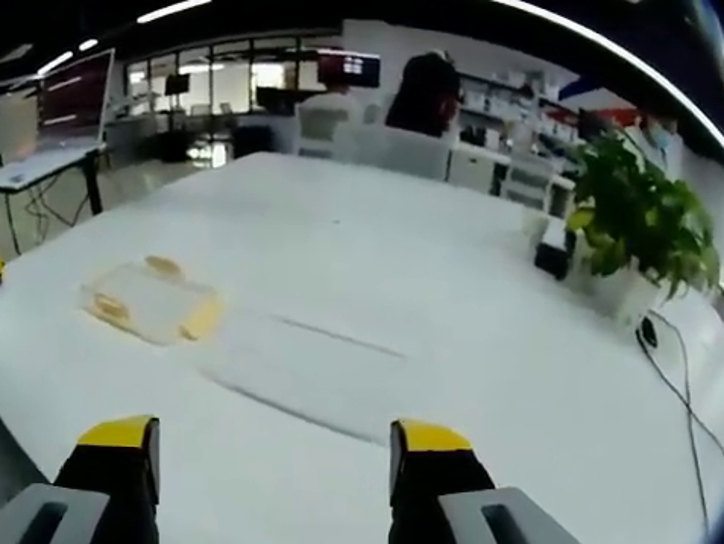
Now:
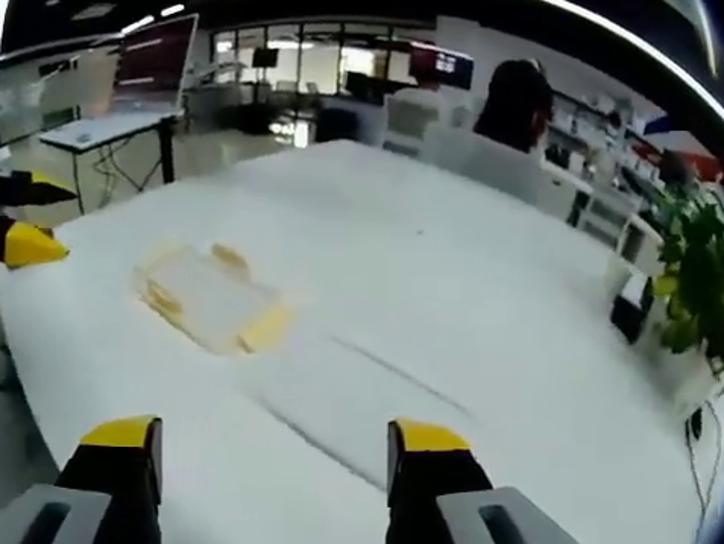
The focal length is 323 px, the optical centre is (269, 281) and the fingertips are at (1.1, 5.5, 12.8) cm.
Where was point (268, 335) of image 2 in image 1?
[208, 323]
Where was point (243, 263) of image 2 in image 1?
[176, 268]
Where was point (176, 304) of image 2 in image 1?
[123, 309]
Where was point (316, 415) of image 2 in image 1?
[266, 382]
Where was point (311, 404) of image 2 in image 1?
[258, 373]
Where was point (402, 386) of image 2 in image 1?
[345, 348]
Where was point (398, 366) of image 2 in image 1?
[336, 333]
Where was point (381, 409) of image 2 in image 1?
[327, 369]
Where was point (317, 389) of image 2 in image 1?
[262, 360]
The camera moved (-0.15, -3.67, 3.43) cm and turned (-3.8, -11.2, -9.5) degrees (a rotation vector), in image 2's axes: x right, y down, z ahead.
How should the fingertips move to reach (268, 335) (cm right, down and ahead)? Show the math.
Match in image 1: (208, 323)
Lens distortion: small
With the camera's turn undone = (208, 323) rotated by (3.8, 11.2, 9.5) degrees = (268, 296)
Disparity in y = 296 - 335 = -39 px
Pixels from centre = 296 - 281 = 15 px
Depth = (focal length * move down - pixels from centre * move ahead) / disparity = (323 * (-3.67) - 15 * 3.43) / (-39) = (-1185.41 - 51.45) / (-39) = -1236.86 / (-39) = 31.7 cm
Right of the camera = (x - centre x) * depth / focal length = (268 - 269) * 31.7 / 323 = -0.1 cm
Down from the camera = (y - centre y) * depth / focal length = (335 - 281) * 31.7 / 323 = 5.3 cm
From the fingertips = (right, down, depth) - fingertips = (-0.1, 5.3, 31.7) - (1.1, 5.5, 12.8) = (-1.2, -0.2, 18.9) cm
Would the fingertips close on that exact spot? no
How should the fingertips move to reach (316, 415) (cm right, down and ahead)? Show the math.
Match in image 1: (266, 382)
Lens distortion: too large to triangulate
Depth ~ 24.4 cm
Right of the camera ~ 3.8 cm
Down from the camera ~ 10.8 cm
From the fingertips = (right, down, depth) - fingertips = (3.8, 10.8, 24.4) - (1.1, 5.5, 12.8) = (2.7, 5.3, 11.6) cm
Would the fingertips close on that exact spot? no
